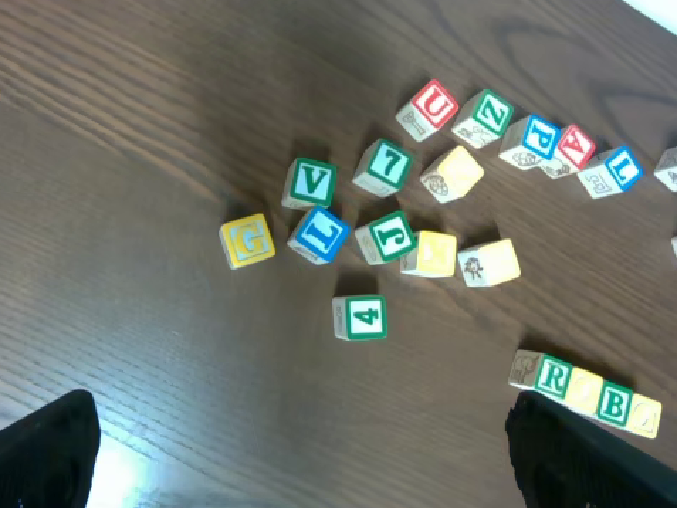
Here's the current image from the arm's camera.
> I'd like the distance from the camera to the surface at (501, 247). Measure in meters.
0.364 meters
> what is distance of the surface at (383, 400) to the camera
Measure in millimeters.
357 millimeters
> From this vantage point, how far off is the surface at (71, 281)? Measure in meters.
0.297 meters
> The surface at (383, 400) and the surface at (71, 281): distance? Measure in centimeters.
24.2 centimeters
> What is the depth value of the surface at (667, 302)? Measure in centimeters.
44.9 centimeters
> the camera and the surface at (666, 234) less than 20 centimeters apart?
No
